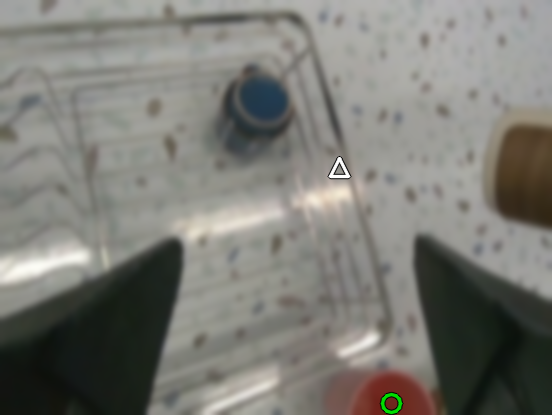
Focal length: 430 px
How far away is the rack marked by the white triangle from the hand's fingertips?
0.355 m.
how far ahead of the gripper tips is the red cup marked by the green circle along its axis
Close to 0.024 m.
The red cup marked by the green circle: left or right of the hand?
My answer: right.
